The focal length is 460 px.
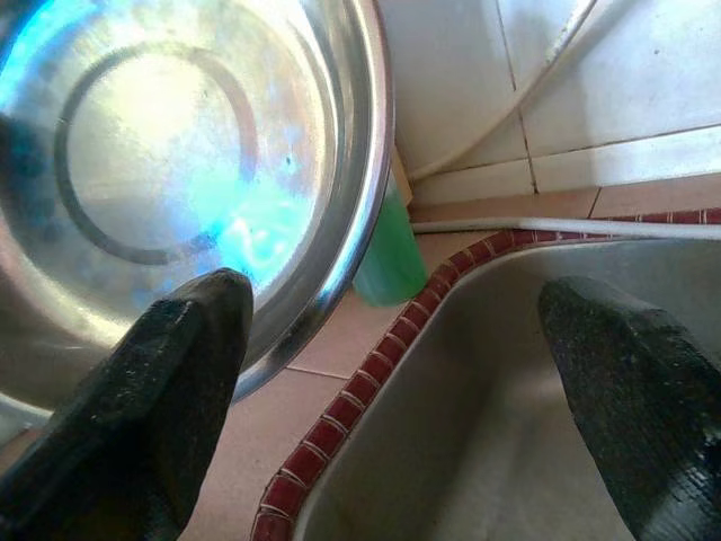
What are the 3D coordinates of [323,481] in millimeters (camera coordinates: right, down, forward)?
(-20, 119, 249)

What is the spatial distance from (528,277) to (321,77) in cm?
29.5

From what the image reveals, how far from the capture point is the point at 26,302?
0.15 m

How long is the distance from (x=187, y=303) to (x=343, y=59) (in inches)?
3.39

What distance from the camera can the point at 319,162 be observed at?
136 millimetres

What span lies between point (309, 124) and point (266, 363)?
72 millimetres

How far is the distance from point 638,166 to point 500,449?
0.871ft

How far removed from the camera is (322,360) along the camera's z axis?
328 millimetres

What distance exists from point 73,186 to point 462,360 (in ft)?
0.99

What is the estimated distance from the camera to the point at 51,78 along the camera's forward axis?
154 mm

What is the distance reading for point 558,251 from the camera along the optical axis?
1.198 ft

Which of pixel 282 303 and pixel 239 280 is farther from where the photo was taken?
pixel 282 303

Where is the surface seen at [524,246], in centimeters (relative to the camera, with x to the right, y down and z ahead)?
(13.7, -1.6, 37.9)

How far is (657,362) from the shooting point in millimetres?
64

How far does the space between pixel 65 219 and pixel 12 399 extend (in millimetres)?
60

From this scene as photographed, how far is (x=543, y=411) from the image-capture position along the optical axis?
0.40m

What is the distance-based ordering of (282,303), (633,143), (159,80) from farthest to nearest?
1. (633,143)
2. (159,80)
3. (282,303)

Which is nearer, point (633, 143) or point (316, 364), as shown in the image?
point (316, 364)

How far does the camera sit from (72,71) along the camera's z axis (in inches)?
6.05

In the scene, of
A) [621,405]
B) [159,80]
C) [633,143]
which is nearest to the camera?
[621,405]

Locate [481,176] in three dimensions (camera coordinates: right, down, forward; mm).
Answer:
(123, -91, 461)

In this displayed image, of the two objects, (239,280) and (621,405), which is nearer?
(621,405)

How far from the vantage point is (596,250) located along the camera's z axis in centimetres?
34.8
